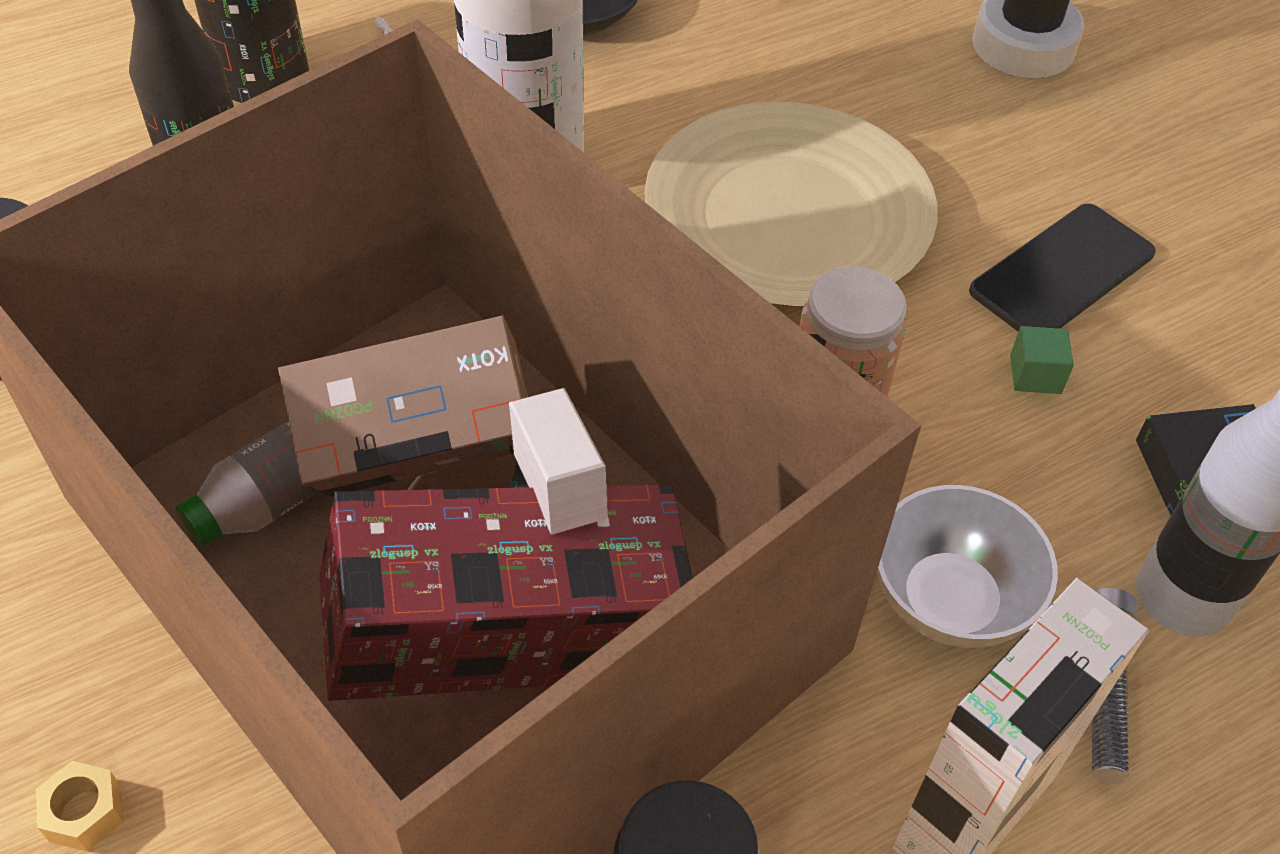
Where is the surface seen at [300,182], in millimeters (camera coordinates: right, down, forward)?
(-204, -147, 840)

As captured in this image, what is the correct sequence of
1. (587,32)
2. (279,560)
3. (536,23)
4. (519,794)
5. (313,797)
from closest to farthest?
(519,794) < (313,797) < (279,560) < (536,23) < (587,32)

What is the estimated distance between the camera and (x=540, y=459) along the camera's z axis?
667 millimetres

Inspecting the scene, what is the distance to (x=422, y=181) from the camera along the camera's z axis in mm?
914

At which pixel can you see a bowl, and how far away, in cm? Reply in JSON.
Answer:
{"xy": [966, 566], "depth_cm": 86.4}

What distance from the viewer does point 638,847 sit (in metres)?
0.60

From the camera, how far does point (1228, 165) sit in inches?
43.34

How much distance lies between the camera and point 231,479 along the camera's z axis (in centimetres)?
83.3

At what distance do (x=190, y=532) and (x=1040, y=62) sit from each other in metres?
0.76

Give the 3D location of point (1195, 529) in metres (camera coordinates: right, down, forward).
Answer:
(0.310, 0.057, 0.782)

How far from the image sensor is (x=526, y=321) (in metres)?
0.92

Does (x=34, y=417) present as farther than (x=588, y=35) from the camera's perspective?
No

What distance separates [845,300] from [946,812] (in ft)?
1.00

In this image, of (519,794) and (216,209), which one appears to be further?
(216,209)

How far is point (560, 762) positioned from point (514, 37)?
0.52 metres

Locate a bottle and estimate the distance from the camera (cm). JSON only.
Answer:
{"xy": [247, 489], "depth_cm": 83.4}

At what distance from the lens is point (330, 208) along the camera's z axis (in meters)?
0.87

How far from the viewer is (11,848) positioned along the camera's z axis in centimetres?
74.6

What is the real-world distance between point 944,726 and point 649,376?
264 mm
